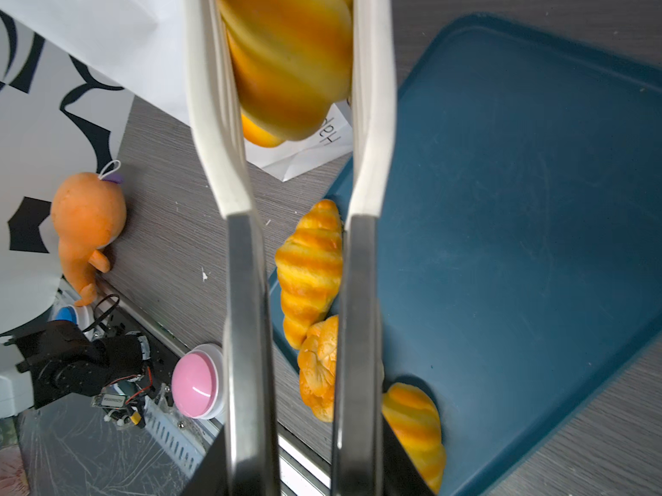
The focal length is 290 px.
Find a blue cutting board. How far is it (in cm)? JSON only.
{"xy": [557, 224], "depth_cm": 23.0}
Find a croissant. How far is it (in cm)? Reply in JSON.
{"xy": [409, 409], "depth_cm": 23.9}
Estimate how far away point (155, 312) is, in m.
0.458
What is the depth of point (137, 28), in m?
0.160
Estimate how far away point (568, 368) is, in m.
0.218
